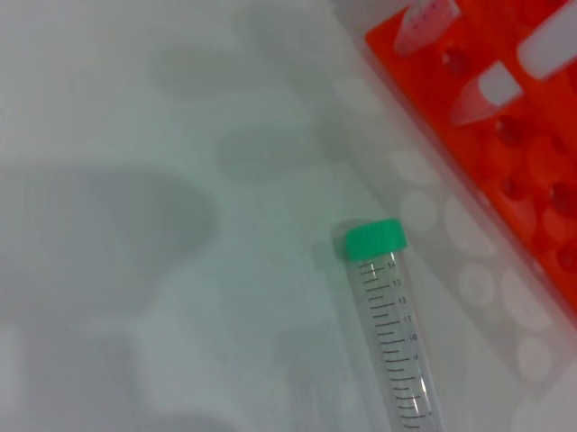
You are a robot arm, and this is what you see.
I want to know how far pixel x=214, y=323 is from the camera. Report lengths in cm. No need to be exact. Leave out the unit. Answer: 18
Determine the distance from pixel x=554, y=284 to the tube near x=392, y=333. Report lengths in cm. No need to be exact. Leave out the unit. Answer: 8
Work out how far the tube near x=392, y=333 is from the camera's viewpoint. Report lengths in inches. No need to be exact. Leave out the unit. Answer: 8
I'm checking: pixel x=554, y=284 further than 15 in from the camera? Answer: no
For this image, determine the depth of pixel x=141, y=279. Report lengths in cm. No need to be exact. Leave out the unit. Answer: 18
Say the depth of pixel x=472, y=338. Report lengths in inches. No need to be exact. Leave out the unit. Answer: 8
